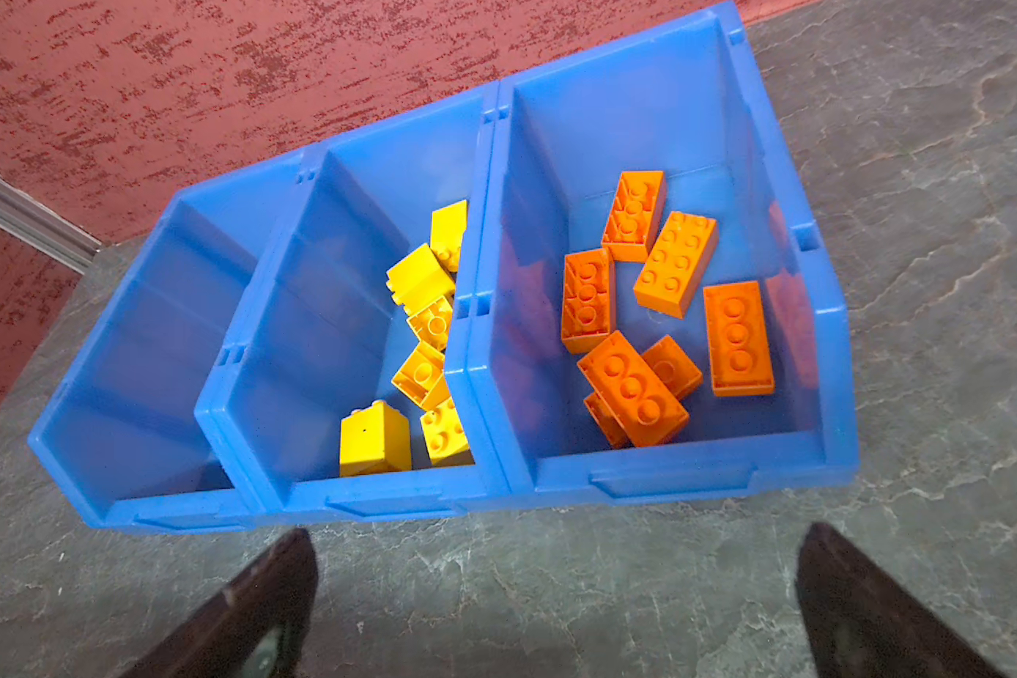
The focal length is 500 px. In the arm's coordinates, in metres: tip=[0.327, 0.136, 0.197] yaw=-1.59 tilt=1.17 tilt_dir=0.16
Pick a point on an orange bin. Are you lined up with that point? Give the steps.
Orange bin: pixel (678, 473)
Going straight down, the gripper lands at: (698, 633)
Error right in the image: about 0.009 m, ignoring height (the point only appears left of the landing spot because of the viewpoint)
Error up in the image: about 0.052 m
Image right, in the arm's axes = (cos(yaw), sin(yaw)) = (cos(-1.59), sin(-1.59)) = (-0.019, -1.000)
Image up, in the arm's axes = (-sin(yaw), cos(yaw)) = (1.000, -0.019)
Move = error right * image right + error up * image up = 0.009 * (-0.019, -1.000) + 0.052 * (1.000, -0.019) = (0.052, -0.010) m
New position = tip + move = (0.327, 0.136) + (0.052, -0.010) = (0.379, 0.126) m
Distance to move = sqrt(0.052^2 + (-0.010)^2) = 0.053 m
Lined up (within 0.02 m)? 0.053 >= 0.02, so no
